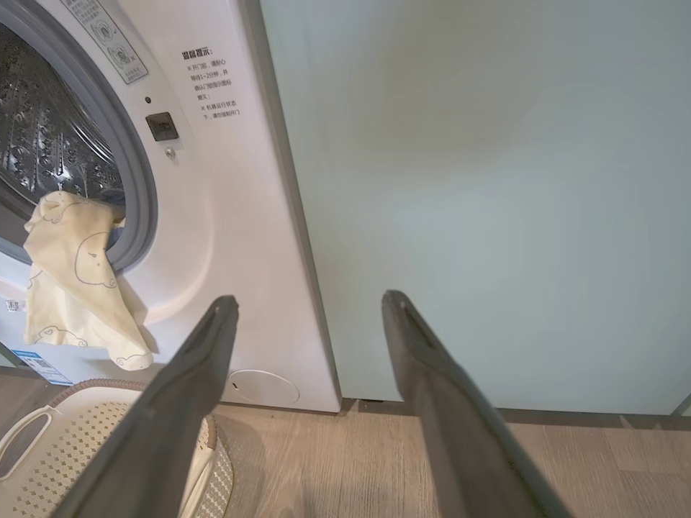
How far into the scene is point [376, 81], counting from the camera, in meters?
Approximately 0.230 meters
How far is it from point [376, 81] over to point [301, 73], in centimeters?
Approximately 5.0 centimeters
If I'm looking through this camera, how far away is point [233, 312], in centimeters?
Approximately 9.6 centimeters
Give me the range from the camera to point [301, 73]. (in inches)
Approximately 9.0 inches
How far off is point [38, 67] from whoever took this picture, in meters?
Approximately 0.328 meters
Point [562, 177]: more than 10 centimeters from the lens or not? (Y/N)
Y
